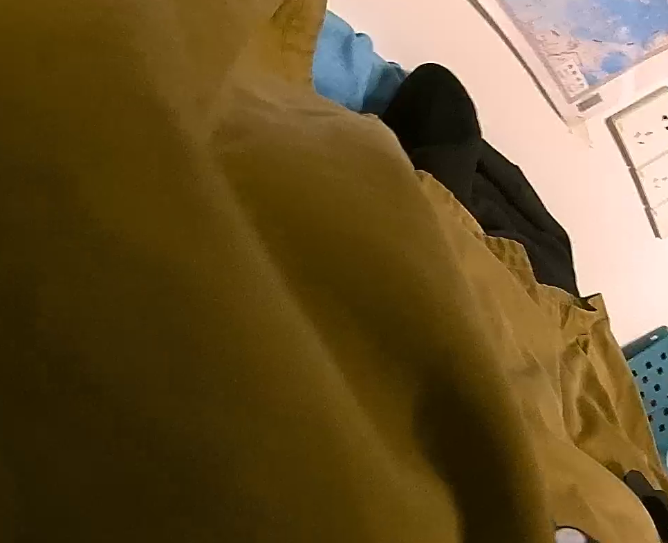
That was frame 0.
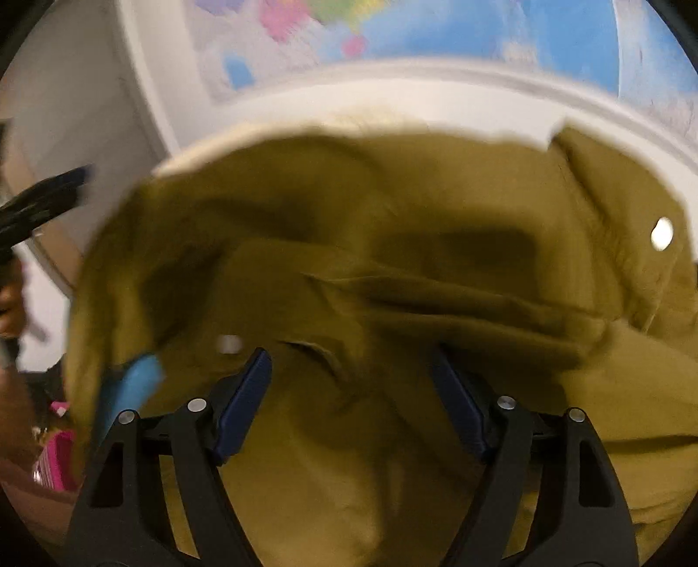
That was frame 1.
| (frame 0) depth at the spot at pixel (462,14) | 31.2 cm. |
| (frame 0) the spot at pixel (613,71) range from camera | 33.3 cm. |
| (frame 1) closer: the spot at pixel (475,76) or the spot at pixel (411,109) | The spot at pixel (475,76). |
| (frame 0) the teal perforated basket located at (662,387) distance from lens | 67.4 cm. |
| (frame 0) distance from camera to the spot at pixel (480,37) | 32.7 cm. |
